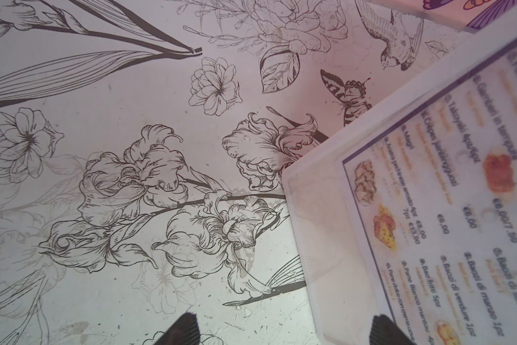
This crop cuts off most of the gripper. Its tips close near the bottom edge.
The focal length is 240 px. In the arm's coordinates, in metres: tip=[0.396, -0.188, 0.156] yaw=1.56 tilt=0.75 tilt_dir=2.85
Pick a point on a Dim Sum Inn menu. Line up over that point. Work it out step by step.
Dim Sum Inn menu: pixel (494, 190)
Where the gripper would land: (248, 286)
Gap right in the picture ≈ 0.086 m
Gap up in the picture ≈ 0.051 m
Picture right, in the arm's axes = (cos(yaw), sin(yaw)) = (cos(1.56), sin(1.56)) = (0.011, 1.000)
Picture up, in the arm's axes = (-sin(yaw), cos(yaw)) = (-1.000, 0.011)
Move = gap right × picture right + gap up × picture up = 0.086 × (0.011, 1.000) + 0.051 × (-1.000, 0.011) = (-0.050, 0.087) m
Target = tip + move = (0.396, -0.188) + (-0.050, 0.087) = (0.346, -0.101) m
Length of the move = √((-0.050)² + 0.087²) = 0.100 m
Already lined up (within 0.02 m)? 0.100 ≥ 0.02, so no
